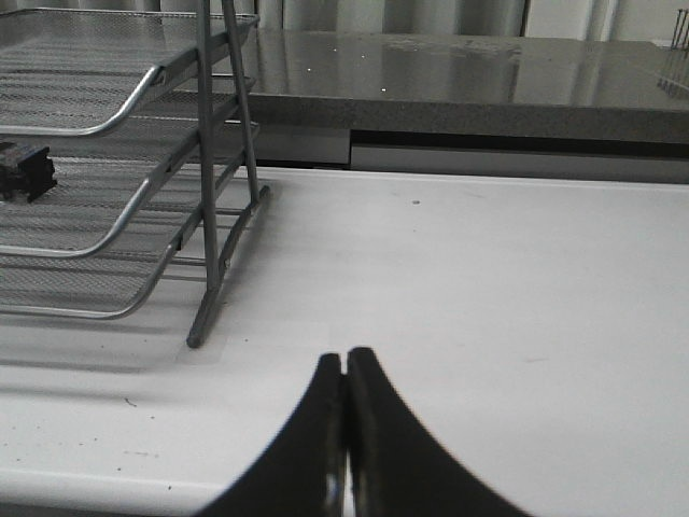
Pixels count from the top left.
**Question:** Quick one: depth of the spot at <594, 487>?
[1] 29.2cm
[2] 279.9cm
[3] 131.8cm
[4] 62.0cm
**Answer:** [1] 29.2cm

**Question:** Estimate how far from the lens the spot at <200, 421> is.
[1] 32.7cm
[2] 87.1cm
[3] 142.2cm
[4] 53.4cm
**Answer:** [1] 32.7cm

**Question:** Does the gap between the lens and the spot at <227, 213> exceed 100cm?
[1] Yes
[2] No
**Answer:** [2] No

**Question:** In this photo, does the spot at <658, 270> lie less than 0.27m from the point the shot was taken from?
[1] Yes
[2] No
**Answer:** [2] No

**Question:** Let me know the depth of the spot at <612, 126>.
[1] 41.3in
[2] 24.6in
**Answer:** [2] 24.6in

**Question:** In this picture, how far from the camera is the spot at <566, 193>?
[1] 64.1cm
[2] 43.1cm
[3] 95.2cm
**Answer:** [1] 64.1cm

